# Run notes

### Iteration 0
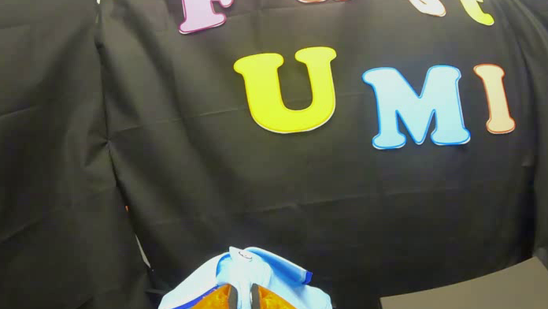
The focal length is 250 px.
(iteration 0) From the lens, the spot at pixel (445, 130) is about 73.5 centimeters away.

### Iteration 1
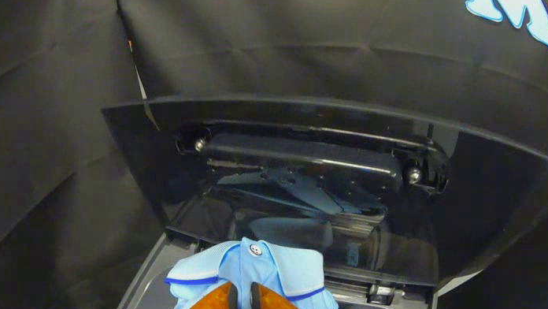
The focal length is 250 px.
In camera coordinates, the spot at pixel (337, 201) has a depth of 18.1 centimeters.
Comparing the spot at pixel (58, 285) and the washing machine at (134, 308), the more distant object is the spot at pixel (58, 285).
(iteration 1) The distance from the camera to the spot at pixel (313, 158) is 15.3 centimeters.
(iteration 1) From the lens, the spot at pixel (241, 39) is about 56.3 centimeters away.
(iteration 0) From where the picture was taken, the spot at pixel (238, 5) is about 72.1 centimeters away.
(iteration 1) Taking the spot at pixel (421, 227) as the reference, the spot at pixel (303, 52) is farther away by 40.8 centimeters.
